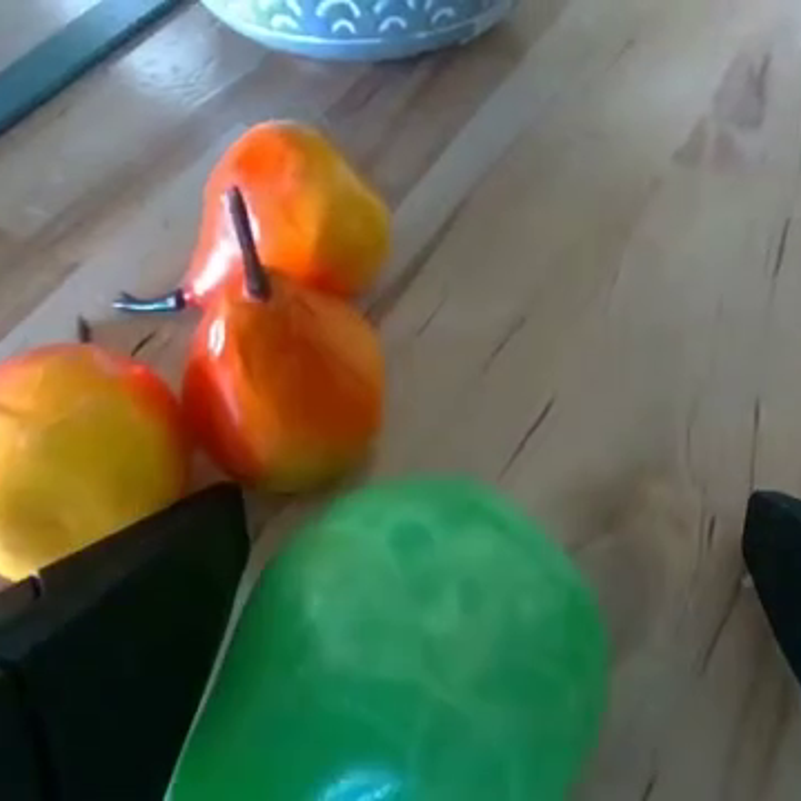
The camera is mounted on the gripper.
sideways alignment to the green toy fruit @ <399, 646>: Left 0.5 inches.
